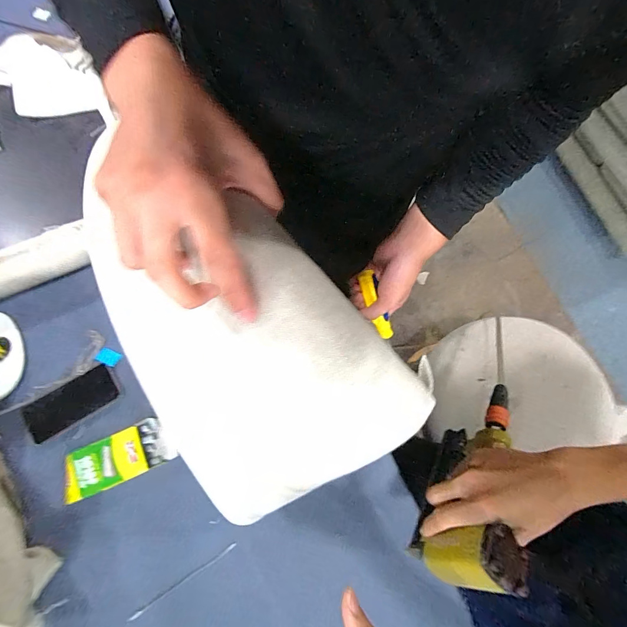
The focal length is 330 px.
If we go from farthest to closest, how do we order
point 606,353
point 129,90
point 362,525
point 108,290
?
point 606,353, point 362,525, point 108,290, point 129,90

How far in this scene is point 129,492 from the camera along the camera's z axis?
0.556m

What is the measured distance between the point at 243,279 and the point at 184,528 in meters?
0.534

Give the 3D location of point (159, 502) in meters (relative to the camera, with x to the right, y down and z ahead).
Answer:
(-0.259, 0.318, 0.556)

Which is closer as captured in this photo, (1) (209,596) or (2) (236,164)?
(2) (236,164)

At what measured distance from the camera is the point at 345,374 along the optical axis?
0.200 m

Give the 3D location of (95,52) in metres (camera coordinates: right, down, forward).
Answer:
(-0.169, -0.202, 0.256)

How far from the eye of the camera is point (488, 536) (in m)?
0.301

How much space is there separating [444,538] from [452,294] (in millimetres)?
1284

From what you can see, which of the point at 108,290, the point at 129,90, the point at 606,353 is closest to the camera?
the point at 129,90

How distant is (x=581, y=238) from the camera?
1510 mm

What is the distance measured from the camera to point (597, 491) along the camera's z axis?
31.1 centimetres

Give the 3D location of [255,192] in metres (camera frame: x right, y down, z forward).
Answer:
(-0.044, -0.091, 0.249)

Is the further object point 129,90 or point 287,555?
point 287,555

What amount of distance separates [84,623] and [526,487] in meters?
0.658

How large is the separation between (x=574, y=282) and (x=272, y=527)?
164.8 centimetres

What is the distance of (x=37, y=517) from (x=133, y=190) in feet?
2.131

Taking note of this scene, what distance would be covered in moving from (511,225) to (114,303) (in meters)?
1.549

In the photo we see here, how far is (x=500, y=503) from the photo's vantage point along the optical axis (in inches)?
12.55

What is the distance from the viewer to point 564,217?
148.9 cm

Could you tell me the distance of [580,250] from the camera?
1513mm

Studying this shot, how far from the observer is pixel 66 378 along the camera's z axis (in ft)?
1.952

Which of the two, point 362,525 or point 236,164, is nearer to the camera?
point 236,164
